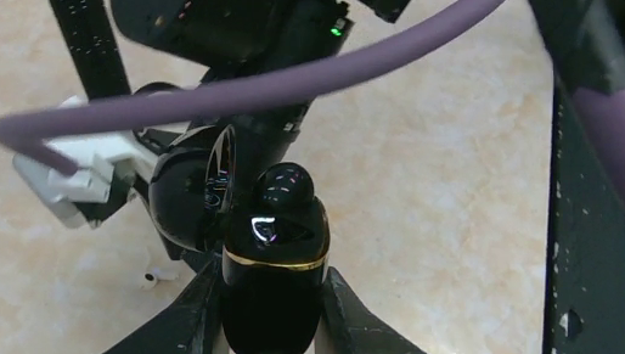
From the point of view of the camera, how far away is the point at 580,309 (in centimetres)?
40.8

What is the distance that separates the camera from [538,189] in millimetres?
481

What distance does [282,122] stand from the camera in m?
0.28

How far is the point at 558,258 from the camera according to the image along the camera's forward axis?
1.430 feet

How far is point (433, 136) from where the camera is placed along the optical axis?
514 millimetres

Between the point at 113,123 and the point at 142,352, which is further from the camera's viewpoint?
the point at 113,123

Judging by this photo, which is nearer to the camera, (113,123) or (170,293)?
(113,123)

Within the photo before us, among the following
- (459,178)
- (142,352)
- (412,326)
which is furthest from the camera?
(459,178)

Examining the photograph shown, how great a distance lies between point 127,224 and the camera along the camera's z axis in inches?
17.26

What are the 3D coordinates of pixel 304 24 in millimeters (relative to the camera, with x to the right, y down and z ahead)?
(-4, -70, 250)

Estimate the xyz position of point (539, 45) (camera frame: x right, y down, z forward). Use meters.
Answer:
(0.246, -0.142, 0.604)

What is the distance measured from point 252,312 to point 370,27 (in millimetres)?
549

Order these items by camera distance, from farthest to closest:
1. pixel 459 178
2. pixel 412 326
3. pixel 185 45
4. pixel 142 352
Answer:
pixel 459 178 > pixel 412 326 > pixel 185 45 > pixel 142 352

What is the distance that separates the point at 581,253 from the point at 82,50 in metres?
0.43

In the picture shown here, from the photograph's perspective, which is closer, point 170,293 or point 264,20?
point 264,20

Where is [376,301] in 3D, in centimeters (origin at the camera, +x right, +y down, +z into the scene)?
(4.9, 9.6, 40.6)

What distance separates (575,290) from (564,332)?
1.54 inches

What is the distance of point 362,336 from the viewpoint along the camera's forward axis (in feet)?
0.30

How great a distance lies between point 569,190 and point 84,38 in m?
0.42

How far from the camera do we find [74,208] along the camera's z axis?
21.9 cm

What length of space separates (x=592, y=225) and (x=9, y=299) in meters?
0.48

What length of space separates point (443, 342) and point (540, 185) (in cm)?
18.2

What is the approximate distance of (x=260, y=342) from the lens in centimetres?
10.8
